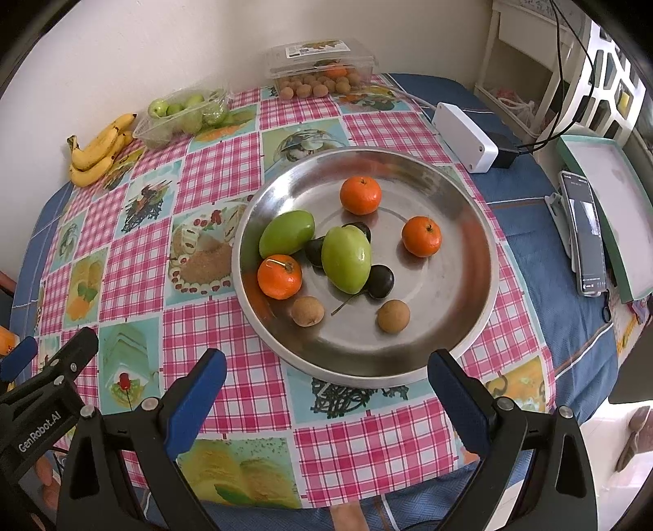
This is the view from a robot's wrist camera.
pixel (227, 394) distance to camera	7.4 inches
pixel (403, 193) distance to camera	9.8 inches
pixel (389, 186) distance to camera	9.9 inches
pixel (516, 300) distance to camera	7.8 inches
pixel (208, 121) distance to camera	12.6 inches
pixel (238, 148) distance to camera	11.9 inches
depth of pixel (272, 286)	7.6 inches
